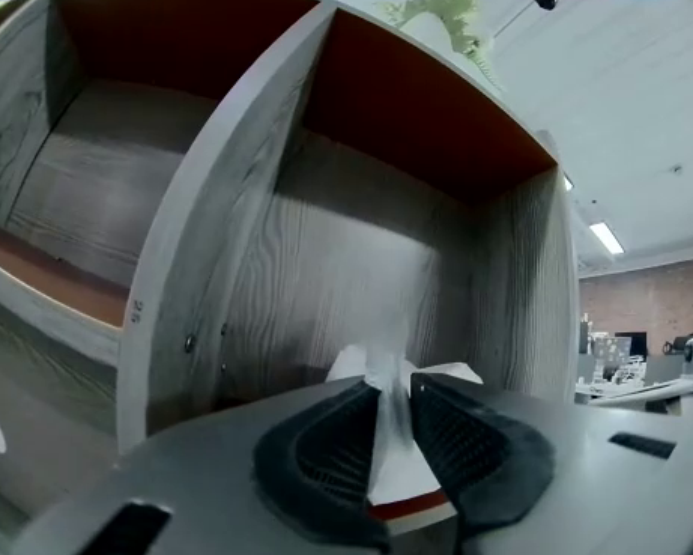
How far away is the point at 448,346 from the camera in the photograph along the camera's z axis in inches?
9.01

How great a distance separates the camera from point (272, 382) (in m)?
0.180

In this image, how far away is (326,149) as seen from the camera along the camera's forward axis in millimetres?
217

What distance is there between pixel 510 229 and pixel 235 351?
0.288m

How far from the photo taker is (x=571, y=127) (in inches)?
41.60

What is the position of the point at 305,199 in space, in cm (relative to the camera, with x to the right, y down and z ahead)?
(-3.9, -7.2, 20.6)

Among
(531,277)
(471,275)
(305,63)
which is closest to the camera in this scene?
(305,63)

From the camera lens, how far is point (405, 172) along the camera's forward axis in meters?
0.241

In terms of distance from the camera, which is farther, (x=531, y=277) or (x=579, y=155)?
(x=579, y=155)

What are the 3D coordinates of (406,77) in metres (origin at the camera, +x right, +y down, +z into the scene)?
(0.038, -0.151, 0.131)

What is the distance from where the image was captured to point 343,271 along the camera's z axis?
0.209 meters

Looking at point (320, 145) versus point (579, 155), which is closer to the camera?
point (320, 145)

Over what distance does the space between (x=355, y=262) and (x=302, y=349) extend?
0.090 meters

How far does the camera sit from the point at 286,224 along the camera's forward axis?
0.199m

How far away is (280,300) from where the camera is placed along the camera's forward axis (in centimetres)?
19.0

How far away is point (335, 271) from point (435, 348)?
132 mm

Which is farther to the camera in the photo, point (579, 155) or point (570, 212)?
point (579, 155)

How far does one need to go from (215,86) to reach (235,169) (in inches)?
7.17

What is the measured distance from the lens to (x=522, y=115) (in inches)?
47.71

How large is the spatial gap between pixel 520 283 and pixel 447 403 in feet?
0.563

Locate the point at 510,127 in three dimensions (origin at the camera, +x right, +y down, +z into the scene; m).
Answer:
(0.133, -0.130, 0.137)

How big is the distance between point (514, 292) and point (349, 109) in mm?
237

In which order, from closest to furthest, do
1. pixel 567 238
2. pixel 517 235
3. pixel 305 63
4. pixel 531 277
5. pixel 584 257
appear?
pixel 305 63
pixel 567 238
pixel 531 277
pixel 517 235
pixel 584 257
